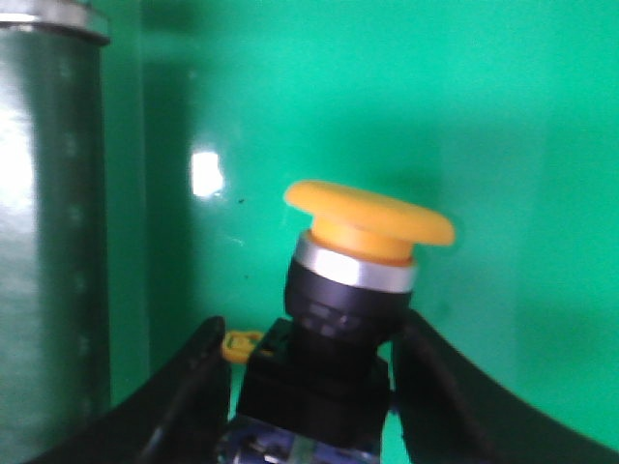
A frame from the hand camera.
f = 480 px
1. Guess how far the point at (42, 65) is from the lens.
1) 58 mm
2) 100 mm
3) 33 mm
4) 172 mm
2) 100 mm
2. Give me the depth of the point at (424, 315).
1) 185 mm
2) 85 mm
1) 185 mm
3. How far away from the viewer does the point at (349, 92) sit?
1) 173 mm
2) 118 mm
1) 173 mm
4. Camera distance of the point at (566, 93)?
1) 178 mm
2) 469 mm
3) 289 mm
1) 178 mm
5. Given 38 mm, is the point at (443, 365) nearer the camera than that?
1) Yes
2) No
2) No
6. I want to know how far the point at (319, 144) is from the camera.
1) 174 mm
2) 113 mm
1) 174 mm
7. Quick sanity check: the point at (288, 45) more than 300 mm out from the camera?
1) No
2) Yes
1) No
